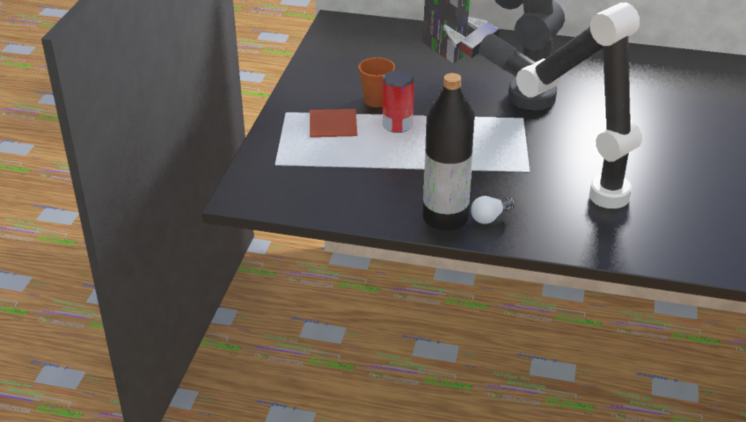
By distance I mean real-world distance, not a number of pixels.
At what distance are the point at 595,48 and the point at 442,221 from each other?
16.83 inches

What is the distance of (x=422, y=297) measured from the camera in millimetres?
3090

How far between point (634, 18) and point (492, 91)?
565 mm

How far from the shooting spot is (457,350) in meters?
2.921

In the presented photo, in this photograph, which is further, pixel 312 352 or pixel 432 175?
pixel 312 352

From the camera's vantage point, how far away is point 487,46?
86.61 inches

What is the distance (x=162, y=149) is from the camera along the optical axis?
97.54 inches

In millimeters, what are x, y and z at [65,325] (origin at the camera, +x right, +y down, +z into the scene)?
(-865, 323, 2999)

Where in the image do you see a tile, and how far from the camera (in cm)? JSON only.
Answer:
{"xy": [332, 123], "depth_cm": 231.7}

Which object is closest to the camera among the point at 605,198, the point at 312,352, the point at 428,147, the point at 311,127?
the point at 428,147

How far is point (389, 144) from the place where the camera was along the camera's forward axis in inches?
89.01

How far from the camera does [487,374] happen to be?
2.851 m

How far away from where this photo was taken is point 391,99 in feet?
7.359

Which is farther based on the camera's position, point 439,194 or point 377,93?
point 377,93

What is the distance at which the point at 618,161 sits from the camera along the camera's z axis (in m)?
2.033

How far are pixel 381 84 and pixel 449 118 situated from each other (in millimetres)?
476

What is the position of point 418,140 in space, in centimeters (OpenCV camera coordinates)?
(9.7, -15.1, 227.4)

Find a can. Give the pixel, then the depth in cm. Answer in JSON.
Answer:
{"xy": [398, 101], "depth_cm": 224.2}

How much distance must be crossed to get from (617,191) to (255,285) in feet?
4.473
